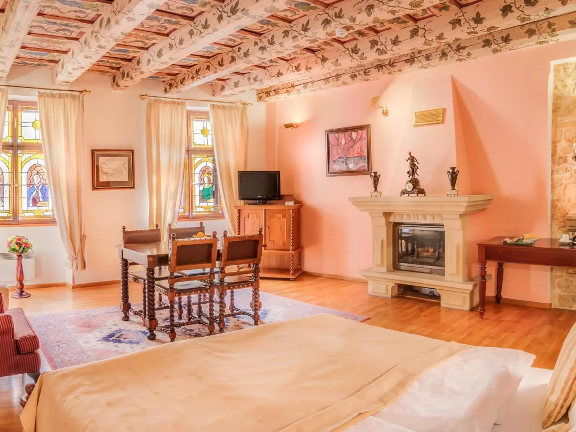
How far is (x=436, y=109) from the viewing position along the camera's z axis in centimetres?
569

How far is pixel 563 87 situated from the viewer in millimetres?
5122

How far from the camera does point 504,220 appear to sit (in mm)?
5482

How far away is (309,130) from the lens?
7.39 meters

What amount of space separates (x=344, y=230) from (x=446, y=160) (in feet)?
6.35

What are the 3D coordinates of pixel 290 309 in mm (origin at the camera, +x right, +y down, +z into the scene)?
(29, 1023, 5231)

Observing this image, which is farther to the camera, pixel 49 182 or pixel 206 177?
pixel 206 177

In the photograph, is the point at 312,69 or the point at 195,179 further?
the point at 195,179

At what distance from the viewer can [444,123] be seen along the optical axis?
5.63 m

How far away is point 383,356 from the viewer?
2051 mm

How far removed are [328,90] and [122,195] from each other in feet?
11.1

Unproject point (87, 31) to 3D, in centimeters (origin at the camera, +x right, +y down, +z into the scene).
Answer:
(-200, -184, 465)

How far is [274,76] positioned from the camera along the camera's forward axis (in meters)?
6.38

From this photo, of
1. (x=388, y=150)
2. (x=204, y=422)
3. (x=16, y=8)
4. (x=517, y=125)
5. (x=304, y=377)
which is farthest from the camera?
(x=388, y=150)

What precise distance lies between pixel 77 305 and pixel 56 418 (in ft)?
13.3

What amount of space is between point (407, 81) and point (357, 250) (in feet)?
7.80

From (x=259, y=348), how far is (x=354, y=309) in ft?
10.5

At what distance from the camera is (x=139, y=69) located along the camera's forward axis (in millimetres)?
5802

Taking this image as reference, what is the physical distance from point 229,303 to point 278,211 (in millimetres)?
2024

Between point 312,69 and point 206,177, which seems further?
point 206,177

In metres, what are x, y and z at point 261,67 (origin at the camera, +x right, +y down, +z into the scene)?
(-0.36, -2.03, 6.51)

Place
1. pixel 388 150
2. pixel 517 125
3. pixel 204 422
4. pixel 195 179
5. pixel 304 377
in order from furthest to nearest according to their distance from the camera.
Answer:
pixel 195 179
pixel 388 150
pixel 517 125
pixel 304 377
pixel 204 422

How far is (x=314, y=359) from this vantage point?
2.03 metres
